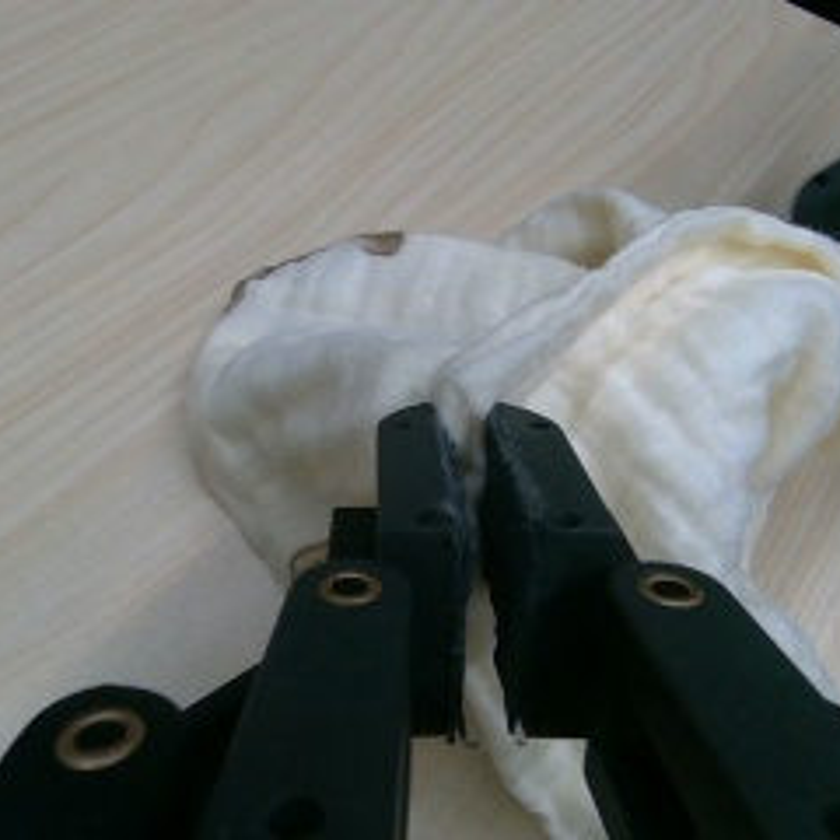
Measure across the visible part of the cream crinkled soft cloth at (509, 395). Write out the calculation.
Actual size ≈ 13.0 cm
Edges: (212, 336), (806, 454)
Apparent size = √((806 − 212)² + (454 − 336)²) = 606 px
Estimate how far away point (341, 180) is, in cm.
24.4
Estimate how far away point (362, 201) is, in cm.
23.9
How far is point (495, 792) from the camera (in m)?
0.149
